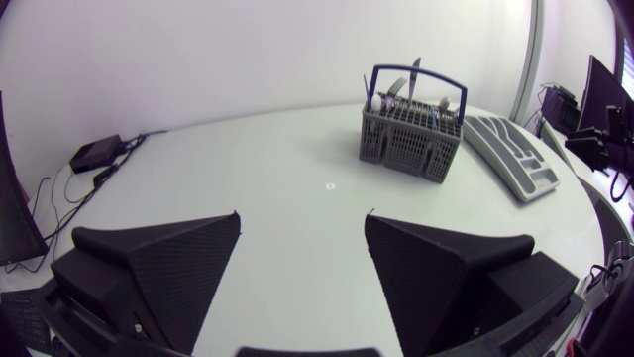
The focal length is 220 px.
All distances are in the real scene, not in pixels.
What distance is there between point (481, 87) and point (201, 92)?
4.119 feet

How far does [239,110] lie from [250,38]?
0.243 meters

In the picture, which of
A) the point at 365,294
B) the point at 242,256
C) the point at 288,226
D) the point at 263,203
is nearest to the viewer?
the point at 365,294

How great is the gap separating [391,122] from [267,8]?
0.474 meters

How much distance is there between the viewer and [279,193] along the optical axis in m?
0.440

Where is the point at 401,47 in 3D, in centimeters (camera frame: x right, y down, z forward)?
(33.6, -40.9, 67.7)

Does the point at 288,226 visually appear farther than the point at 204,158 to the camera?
No

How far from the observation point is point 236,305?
0.260m

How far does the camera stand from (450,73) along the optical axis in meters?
0.773

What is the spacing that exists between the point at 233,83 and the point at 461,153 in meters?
0.713

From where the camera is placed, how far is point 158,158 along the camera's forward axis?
1.821 ft

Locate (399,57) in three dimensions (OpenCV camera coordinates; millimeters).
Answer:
(333, -379, 701)

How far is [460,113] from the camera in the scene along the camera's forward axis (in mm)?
398

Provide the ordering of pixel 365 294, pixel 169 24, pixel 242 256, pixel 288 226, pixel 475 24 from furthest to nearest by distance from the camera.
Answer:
pixel 475 24
pixel 169 24
pixel 288 226
pixel 242 256
pixel 365 294

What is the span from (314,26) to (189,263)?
69.7 cm

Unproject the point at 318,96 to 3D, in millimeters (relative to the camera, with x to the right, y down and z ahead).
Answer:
(37, -221, 740)

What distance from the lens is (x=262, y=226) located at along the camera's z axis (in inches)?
14.83

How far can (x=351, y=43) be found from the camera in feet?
2.121

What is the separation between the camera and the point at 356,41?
0.644m

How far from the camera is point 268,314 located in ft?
0.826

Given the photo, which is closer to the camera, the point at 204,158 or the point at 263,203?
the point at 263,203

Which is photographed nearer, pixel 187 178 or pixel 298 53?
pixel 187 178

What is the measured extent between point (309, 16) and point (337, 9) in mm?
90
